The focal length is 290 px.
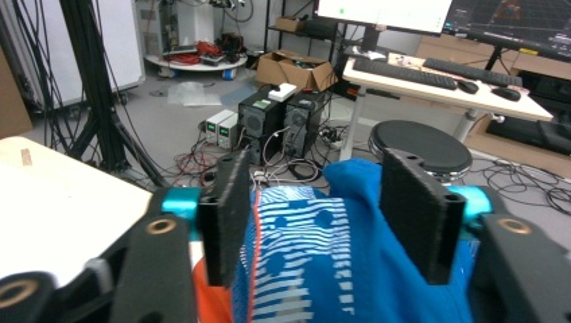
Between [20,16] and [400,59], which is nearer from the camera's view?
[20,16]

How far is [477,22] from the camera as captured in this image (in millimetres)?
1302

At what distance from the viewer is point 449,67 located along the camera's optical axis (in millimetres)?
1399

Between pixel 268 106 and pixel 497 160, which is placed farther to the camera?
pixel 497 160

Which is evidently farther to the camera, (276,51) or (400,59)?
(276,51)

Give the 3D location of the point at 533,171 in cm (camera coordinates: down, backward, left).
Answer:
(7.3, -199.0, -170.2)

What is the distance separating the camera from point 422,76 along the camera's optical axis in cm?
124.1

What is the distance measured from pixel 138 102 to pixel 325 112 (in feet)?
4.607

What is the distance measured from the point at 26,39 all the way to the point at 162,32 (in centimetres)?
175.3

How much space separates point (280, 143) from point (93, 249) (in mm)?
1396

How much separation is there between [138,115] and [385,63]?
1627 mm

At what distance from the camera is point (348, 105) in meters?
2.564

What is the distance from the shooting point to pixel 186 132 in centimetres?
190.3

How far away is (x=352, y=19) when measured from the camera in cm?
138.1

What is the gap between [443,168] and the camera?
32.80 inches

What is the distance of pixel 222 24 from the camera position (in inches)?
118.66

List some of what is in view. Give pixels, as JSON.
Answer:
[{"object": "blue cap", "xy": [337, 263]}]

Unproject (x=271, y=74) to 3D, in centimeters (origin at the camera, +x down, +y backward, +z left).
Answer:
(-73.5, -249.4, 11.9)
